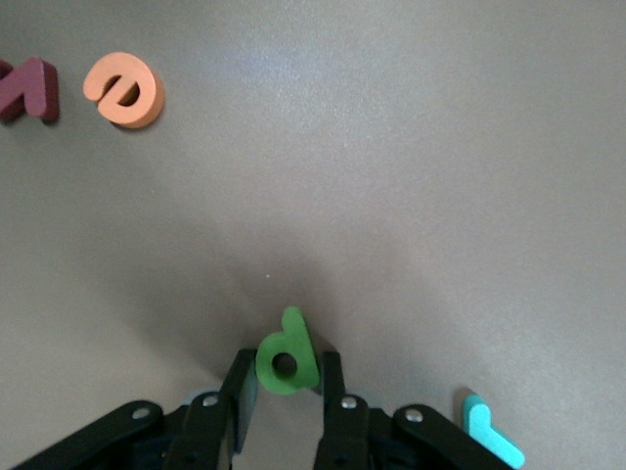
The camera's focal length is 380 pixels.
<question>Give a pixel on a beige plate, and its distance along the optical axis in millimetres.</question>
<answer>Not in view</answer>
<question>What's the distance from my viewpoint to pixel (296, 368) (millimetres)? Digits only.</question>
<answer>155</answer>
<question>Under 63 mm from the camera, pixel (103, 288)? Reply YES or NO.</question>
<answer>NO</answer>
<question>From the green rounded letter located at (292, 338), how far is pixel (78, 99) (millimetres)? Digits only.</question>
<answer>127</answer>
